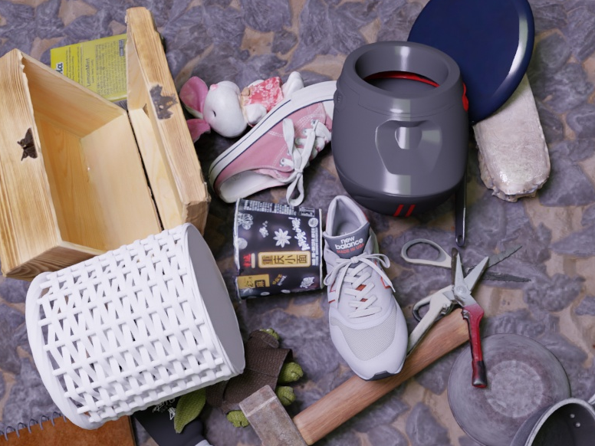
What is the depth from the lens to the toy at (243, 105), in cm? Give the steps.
Edges: (180, 99), (304, 86)
True size across the view ≈ 17.7 cm
Size in pixels = √((304 - 180)² + (99 - 86)²) = 125 px
Focal length ≈ 700 px
Depth = focal length × true size / size in pixels = 700 × 17.7 / 125 = 99.1 cm
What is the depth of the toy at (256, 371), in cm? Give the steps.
Edges: (170, 410), (290, 350)
True size across the view ≈ 17.0 cm
Size in pixels = √((290 - 170)² + (410 - 350)²) = 134 px
Depth = focal length × true size / size in pixels = 700 × 17.0 / 134 = 88.8 cm
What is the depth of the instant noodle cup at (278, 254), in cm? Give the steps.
Edges: (244, 198), (244, 299)
True size across the view ≈ 13.0 cm
Size in pixels = 299 - 198 = 101 px
Depth = focal length × true size / size in pixels = 700 × 13.0 / 101 = 90.1 cm
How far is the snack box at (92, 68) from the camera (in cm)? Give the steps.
Edges: (50, 66), (126, 66)
True size across the view ≈ 11.7 cm
Size in pixels = 126 - 50 = 76 px
Depth = focal length × true size / size in pixels = 700 × 11.7 / 76 = 107.8 cm
